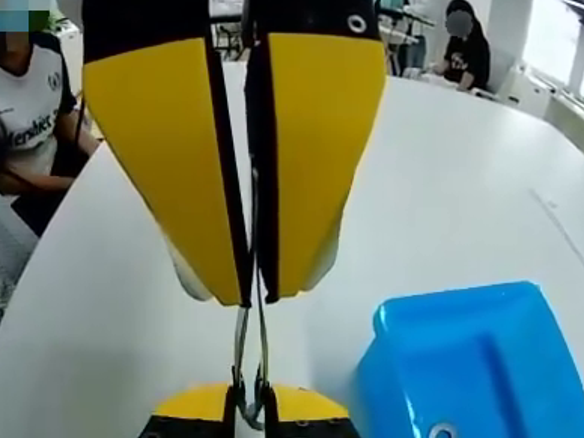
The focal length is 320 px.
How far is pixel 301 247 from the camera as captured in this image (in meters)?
0.056

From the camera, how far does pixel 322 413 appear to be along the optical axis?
81mm

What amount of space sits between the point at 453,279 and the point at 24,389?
0.304 meters

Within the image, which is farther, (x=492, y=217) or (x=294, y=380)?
(x=492, y=217)

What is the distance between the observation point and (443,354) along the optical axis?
169mm

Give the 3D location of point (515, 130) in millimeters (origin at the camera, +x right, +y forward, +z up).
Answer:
(512, 574, 208)

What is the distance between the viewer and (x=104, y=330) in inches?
6.23

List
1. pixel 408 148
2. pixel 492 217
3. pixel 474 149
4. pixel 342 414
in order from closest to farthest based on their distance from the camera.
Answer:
pixel 342 414, pixel 492 217, pixel 408 148, pixel 474 149

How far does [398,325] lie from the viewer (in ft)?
0.434

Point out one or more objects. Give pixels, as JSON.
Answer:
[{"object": "thin metal tweezers", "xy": [262, 340]}]

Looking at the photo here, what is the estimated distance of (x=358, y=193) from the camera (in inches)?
11.43

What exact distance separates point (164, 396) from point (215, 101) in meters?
0.151

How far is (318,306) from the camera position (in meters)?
0.193

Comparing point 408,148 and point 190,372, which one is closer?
point 190,372

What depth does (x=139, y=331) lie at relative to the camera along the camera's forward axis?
162mm

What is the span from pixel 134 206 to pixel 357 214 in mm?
189

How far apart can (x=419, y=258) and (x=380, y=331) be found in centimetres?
12.5

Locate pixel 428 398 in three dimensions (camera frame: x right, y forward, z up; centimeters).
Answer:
(8.0, 14.8, -9.8)
